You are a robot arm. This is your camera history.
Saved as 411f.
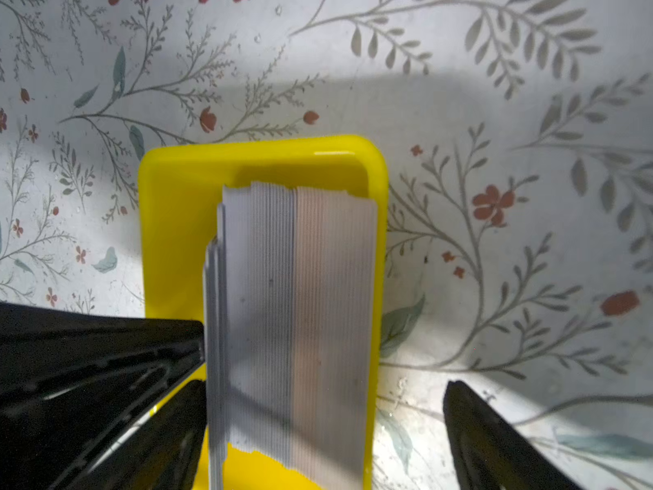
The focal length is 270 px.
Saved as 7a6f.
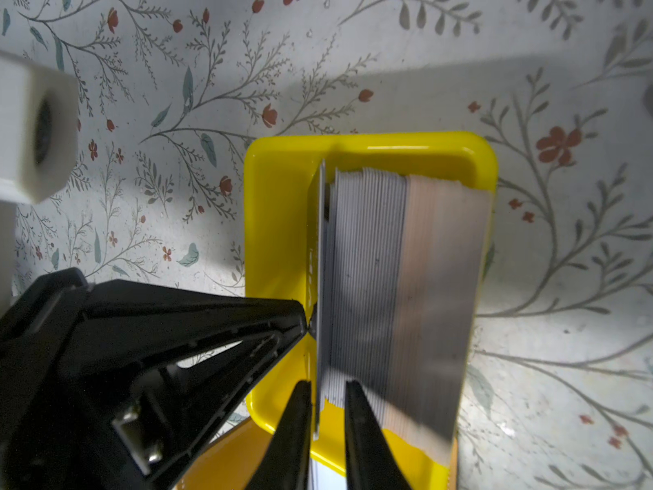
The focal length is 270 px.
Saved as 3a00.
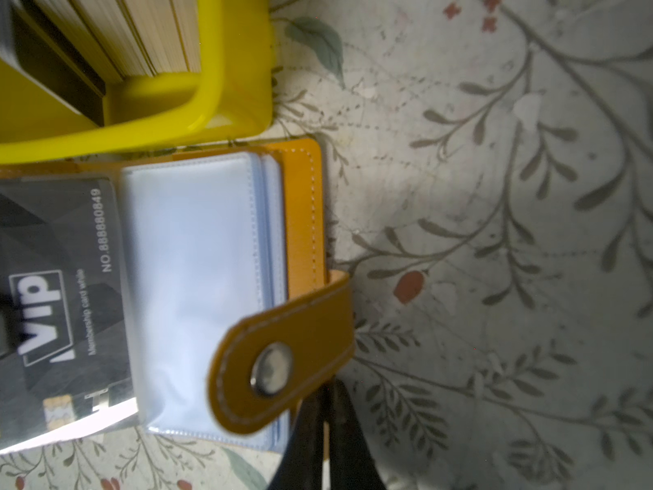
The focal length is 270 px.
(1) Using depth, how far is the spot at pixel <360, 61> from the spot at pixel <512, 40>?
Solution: I get 0.041 m.
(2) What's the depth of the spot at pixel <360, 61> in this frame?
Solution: 0.083 m, roughly.
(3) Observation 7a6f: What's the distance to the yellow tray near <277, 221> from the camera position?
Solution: Looks like 0.132 m.
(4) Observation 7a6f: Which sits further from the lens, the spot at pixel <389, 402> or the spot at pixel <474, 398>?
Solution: I'd go with the spot at pixel <474, 398>.
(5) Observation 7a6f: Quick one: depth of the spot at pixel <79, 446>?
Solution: About 0.081 m.
